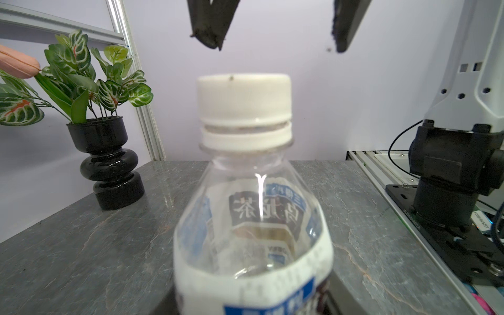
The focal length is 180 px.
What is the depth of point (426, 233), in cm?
25.6
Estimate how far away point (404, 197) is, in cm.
33.6
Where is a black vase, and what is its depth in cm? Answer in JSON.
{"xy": [98, 137], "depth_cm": 34.1}
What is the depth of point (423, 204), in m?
0.272
